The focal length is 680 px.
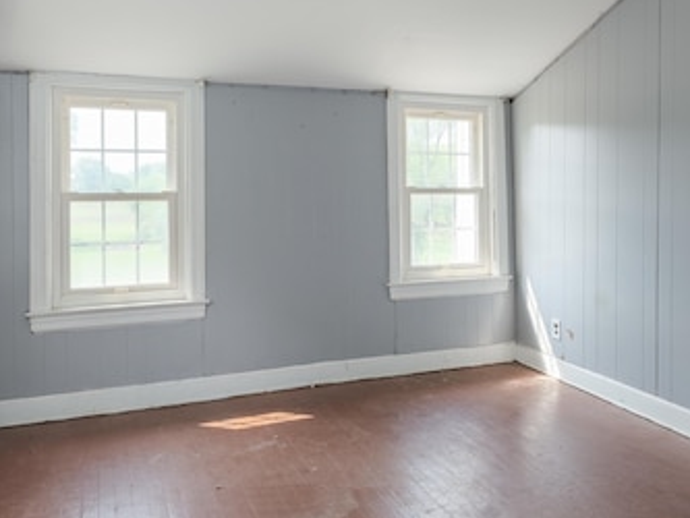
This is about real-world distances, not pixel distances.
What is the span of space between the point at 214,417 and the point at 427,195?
2.26 metres

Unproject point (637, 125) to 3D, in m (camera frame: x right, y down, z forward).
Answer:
(1.74, -0.79, 3.97)

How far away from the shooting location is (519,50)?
178 inches

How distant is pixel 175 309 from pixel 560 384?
8.84 ft

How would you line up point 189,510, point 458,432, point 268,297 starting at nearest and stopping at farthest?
point 189,510 → point 458,432 → point 268,297

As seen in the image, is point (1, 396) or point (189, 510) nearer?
point (189, 510)

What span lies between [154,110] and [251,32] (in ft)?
3.01

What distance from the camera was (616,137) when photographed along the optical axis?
4148 mm

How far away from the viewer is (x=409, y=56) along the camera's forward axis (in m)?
4.44

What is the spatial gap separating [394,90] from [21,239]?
267 centimetres

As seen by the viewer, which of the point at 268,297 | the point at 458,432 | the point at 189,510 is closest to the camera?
the point at 189,510

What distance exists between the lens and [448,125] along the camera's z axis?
5238mm

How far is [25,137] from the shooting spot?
405cm

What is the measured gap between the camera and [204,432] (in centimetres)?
390

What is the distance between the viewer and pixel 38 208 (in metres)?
4.07

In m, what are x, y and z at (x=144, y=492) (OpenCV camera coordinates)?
(-0.91, 1.06, 3.10)

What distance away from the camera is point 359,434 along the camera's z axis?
3.85 meters

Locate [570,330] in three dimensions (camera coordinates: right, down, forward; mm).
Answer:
(1581, 499, 4701)

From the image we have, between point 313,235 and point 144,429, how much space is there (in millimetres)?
1695

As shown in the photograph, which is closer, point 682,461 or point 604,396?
point 682,461

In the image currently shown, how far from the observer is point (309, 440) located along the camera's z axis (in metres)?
3.75

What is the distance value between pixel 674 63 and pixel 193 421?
11.2 feet
